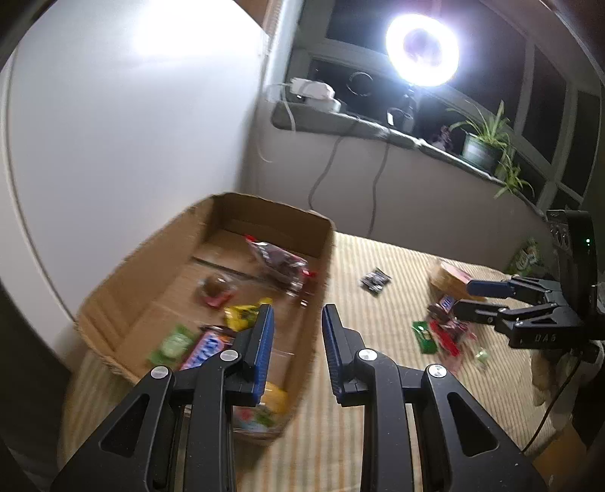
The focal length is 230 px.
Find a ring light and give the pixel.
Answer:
(422,49)

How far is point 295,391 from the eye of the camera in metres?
0.136

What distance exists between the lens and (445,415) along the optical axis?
0.043m

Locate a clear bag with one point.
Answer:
(280, 261)

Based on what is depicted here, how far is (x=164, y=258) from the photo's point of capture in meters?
0.218

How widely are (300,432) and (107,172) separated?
11.07 inches

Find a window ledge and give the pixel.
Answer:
(378, 129)

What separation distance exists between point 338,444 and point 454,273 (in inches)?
10.89

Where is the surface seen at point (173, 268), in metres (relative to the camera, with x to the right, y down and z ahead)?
(-0.140, 0.019, 0.236)

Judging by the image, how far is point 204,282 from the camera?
232 millimetres

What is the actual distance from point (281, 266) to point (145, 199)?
186 millimetres

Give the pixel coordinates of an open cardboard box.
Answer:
(318, 280)

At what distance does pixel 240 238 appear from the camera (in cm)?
32.2

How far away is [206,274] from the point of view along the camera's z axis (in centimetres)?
25.5

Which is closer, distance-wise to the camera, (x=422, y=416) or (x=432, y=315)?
(x=422, y=416)

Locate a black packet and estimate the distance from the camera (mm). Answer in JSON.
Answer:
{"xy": [375, 281], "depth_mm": 300}

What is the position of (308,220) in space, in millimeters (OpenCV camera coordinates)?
(14, -41, 300)

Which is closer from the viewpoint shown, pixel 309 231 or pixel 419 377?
pixel 419 377

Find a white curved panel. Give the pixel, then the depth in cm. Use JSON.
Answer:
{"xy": [114, 133], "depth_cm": 14.4}

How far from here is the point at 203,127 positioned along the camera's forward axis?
1.072 ft

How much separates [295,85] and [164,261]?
0.599m

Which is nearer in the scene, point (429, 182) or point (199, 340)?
point (199, 340)

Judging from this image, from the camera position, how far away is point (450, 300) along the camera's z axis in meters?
0.281
